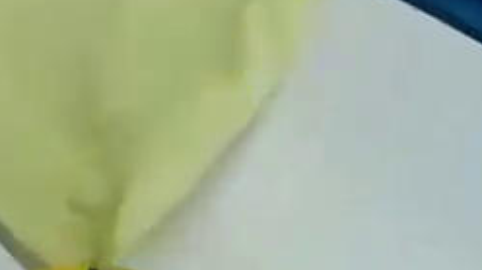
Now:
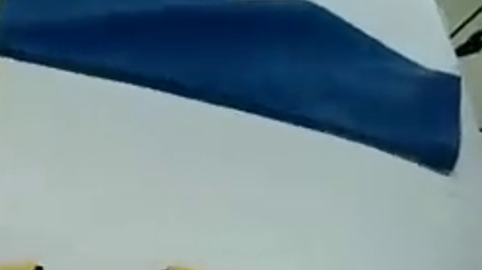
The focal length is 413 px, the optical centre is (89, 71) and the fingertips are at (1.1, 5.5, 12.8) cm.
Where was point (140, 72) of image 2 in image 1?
out of view
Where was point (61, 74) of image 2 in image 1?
[419, 13]
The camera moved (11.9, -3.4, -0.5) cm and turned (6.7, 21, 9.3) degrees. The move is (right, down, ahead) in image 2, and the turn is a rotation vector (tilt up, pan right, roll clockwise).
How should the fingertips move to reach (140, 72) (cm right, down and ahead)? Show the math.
In image 1: out of view, so can't triangulate
Depth ≈ 21.9 cm
Right of the camera = (x - centre x) × depth / focal length = (140 - 89) × 21.9 / 413 = 2.7 cm
Down from the camera = (y - centre y) × depth / focal length = (72 - 71) × 21.9 / 413 = 0.1 cm
Offset = (right, down, depth) - fingertips = (2.7, 0.1, 21.9) - (1.1, 5.5, 12.8) = (1.6, -5.4, 9.1) cm
Between the fingers? no
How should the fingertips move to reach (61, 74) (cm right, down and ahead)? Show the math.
In image 1: (419, 13)
Lens distortion: too large to triangulate
Depth ≈ 22.4 cm
Right of the camera = (x - centre x) × depth / focal length = (61 - 89) × 22.4 / 413 = -1.5 cm
Down from the camera = (y - centre y) × depth / focal length = (74 - 71) × 22.4 / 413 = 0.2 cm
Offset = (right, down, depth) - fingertips = (-1.5, 0.2, 22.4) - (1.1, 5.5, 12.8) = (-2.6, -5.3, 9.6) cm
Between the fingers? no
